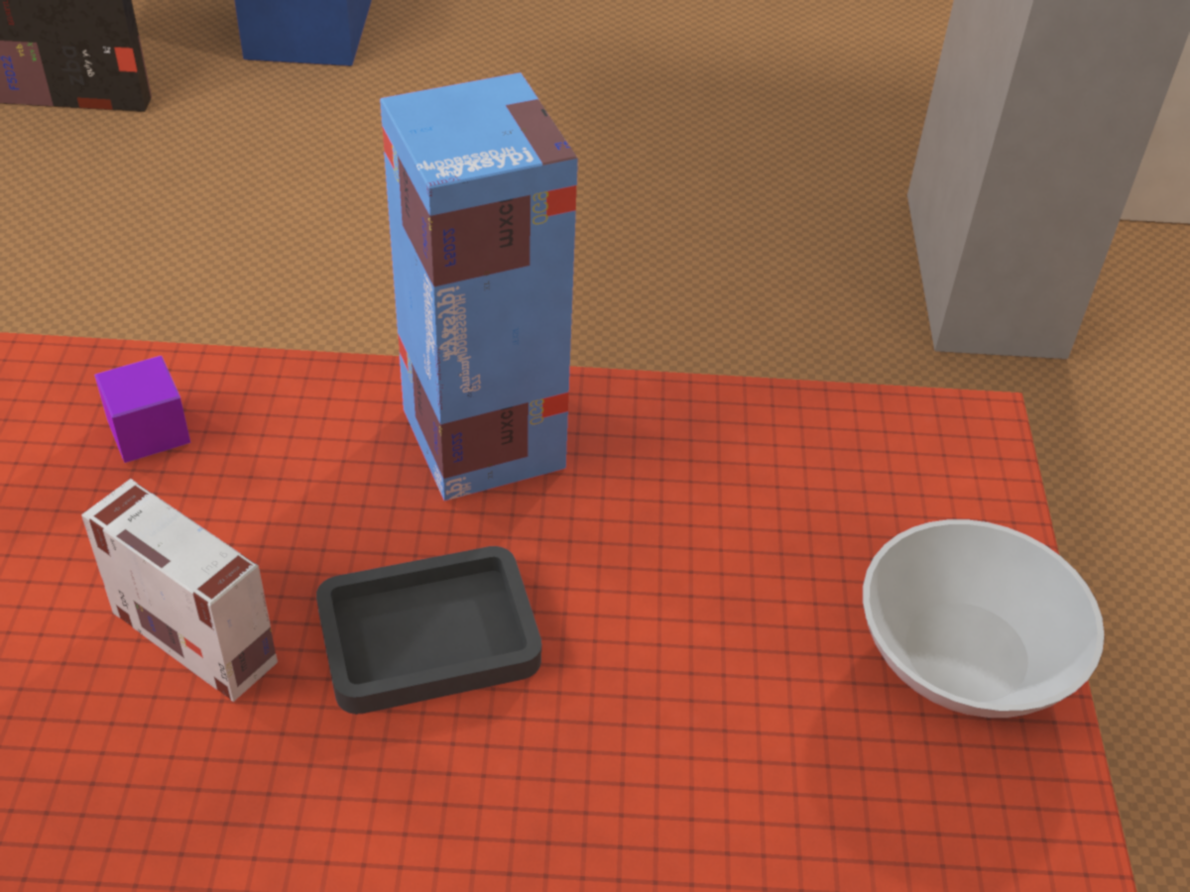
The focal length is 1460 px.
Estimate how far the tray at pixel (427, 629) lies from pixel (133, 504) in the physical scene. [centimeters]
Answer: Around 15.2 centimetres, point to point.
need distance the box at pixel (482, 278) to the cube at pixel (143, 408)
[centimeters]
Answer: Close to 21.4 centimetres.
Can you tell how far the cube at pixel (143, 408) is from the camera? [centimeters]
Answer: The cube at pixel (143, 408) sits about 77.2 centimetres away.
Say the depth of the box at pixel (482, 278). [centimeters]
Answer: 68.3 centimetres or so.
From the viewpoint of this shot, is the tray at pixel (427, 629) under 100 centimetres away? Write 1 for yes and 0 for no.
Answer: 1
